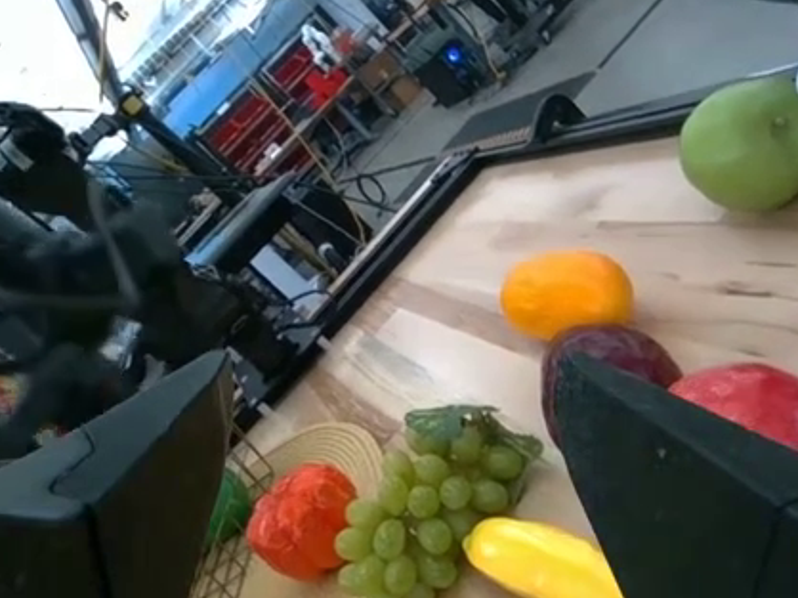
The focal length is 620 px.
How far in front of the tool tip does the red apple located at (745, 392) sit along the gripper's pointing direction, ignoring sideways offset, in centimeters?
7.5 centimeters.
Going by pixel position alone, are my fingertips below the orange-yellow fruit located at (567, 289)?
Yes.
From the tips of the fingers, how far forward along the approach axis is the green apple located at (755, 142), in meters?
0.237 meters.
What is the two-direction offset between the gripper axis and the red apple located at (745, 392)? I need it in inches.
Right 4.7 inches, then down 1.9 inches.
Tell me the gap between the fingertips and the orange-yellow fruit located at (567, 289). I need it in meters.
0.289 meters.
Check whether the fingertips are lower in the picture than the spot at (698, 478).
No.
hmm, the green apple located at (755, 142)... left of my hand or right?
Right.
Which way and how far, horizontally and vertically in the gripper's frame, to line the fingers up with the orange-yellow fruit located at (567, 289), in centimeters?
Right 12.5 centimeters, then down 8.3 centimeters.
